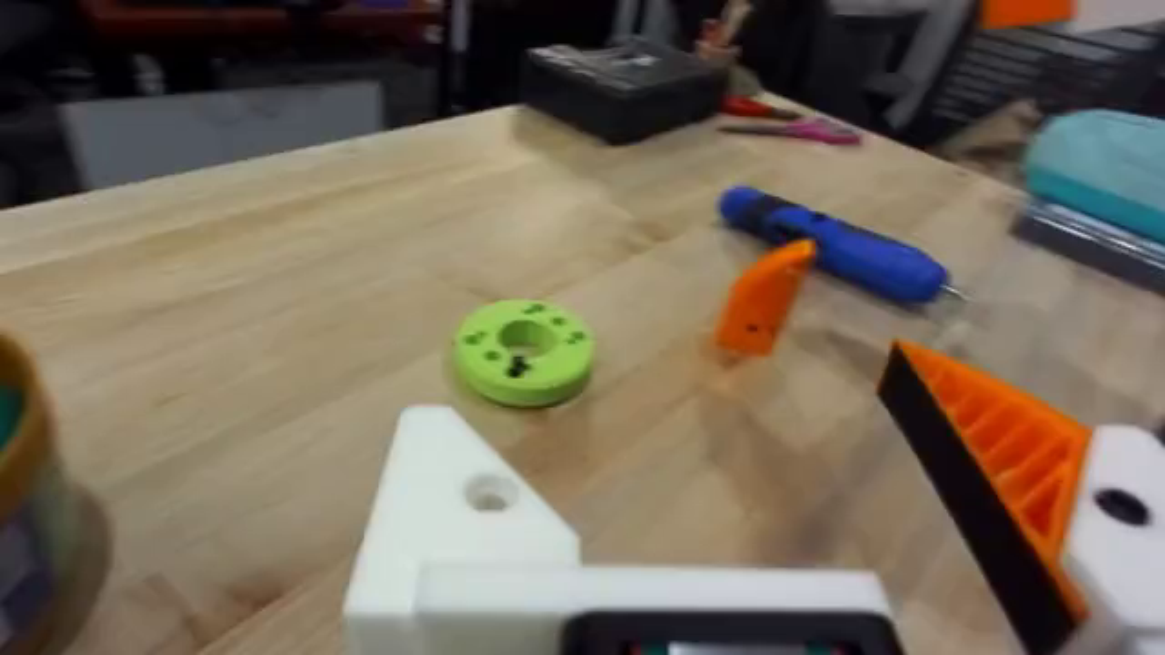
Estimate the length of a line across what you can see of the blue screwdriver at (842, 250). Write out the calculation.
Real size ~ 22.8 cm
Opposite edges: (720, 205), (963, 296)
Size in the image = sqrt((963 - 720)**2 + (296 - 205)**2) = 259 px
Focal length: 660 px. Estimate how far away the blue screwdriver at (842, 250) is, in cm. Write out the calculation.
Depth = focal length * real size / size in the image = 660 * 22.8 / 259 = 58.1 cm
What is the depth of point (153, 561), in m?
0.29
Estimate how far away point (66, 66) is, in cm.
247.4
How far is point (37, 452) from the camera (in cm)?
22.4
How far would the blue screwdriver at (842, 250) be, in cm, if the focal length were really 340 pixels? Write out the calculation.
Depth = focal length * real size / size in the image = 340 * 22.8 / 259 = 29.9 cm
